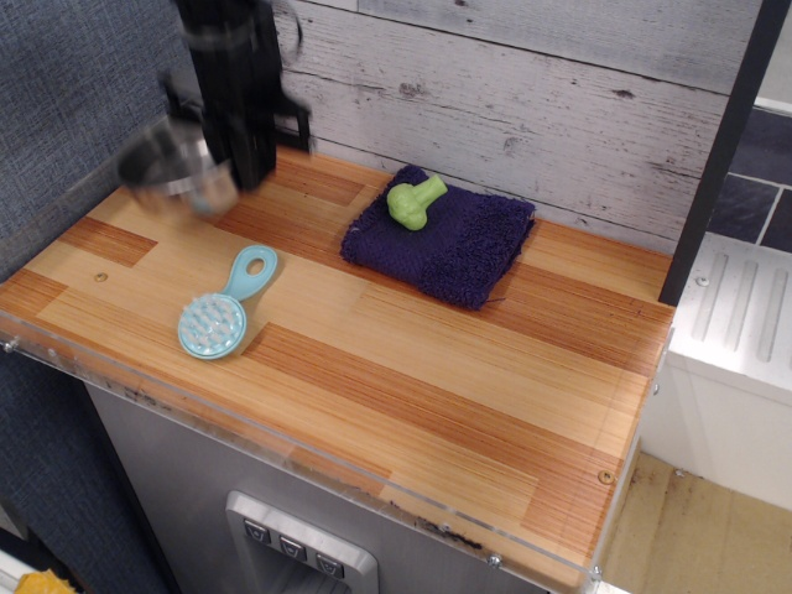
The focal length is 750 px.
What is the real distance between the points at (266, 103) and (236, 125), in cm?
2.8
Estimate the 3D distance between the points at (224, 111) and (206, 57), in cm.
3.3
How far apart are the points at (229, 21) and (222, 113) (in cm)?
5.9
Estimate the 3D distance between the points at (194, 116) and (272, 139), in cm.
5.7
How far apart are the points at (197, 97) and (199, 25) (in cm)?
5.5
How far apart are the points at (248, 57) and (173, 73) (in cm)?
6.6
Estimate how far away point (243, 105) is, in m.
0.43
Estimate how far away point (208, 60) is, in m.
0.41
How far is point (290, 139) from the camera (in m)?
0.45
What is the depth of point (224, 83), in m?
0.42
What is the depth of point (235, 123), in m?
0.46
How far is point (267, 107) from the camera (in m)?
0.44
